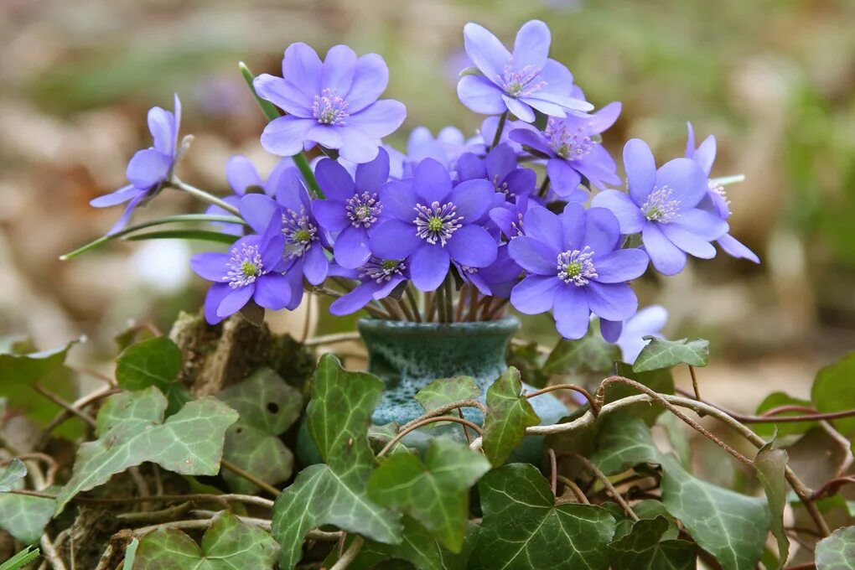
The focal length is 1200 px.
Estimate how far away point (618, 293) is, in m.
0.228
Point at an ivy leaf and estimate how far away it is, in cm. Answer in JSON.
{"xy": [150, 439], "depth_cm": 23.6}
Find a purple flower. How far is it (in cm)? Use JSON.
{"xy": [329, 103], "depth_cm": 23.2}
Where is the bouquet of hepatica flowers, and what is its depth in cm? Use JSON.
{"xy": [439, 194], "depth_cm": 22.7}
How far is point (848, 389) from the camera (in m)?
0.273
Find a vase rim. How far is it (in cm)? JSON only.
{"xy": [438, 326], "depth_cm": 24.7}
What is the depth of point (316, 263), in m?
0.234
